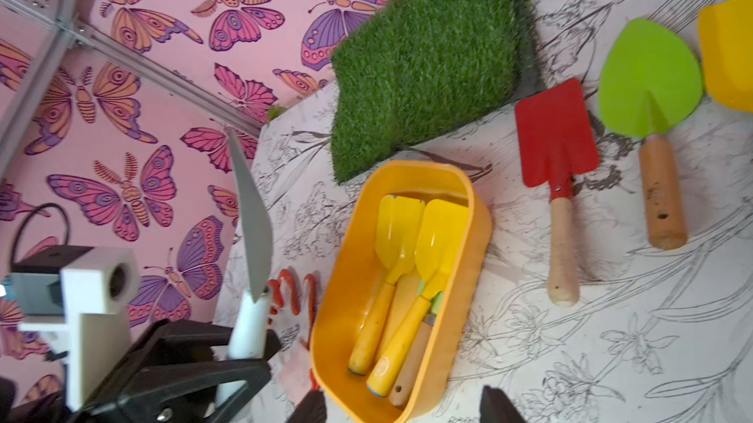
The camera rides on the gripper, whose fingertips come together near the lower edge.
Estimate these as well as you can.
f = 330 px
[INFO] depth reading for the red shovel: 320 millimetres
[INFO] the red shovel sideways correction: right: 143 millimetres
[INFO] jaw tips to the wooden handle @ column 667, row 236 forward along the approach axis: 131 millimetres
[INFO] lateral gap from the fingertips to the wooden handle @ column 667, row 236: right: 175 millimetres
